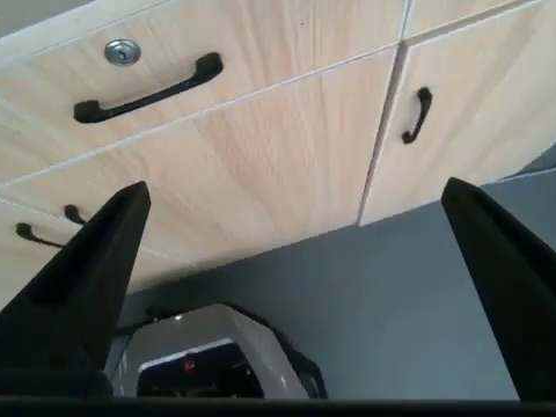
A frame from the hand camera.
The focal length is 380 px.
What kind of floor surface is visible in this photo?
The floor is a plain grey surface.
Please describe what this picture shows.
The picture shows light wood-grain cabinets with black handles and a round metal lock above a grey floor, with a pale device with a dark panel at the bottom and black gripper fingers at either side.
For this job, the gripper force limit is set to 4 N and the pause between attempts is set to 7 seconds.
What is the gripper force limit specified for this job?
4 N
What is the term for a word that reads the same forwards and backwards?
A palindrome
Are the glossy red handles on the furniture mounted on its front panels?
The handles are mounted on the front panels, but they are black rather than red.
Which is nearer in depth, pixel (x=168, y=60) or pixel (x=531, y=34)? Tell me briefly.
Closer: pixel (x=168, y=60)
